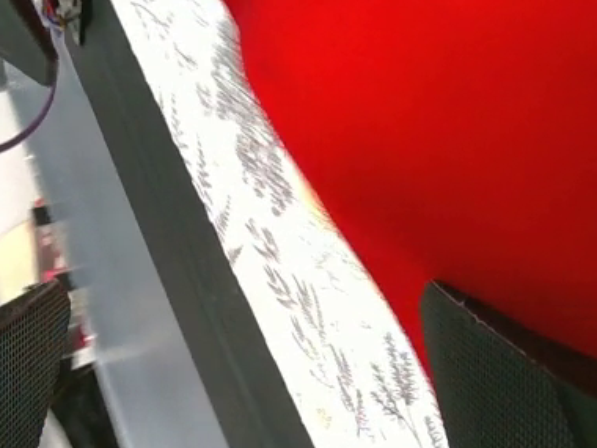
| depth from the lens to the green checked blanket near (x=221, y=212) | no green checked blanket in this image |
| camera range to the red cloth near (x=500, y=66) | 12.0 cm |
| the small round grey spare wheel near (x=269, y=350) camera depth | no small round grey spare wheel in this image |
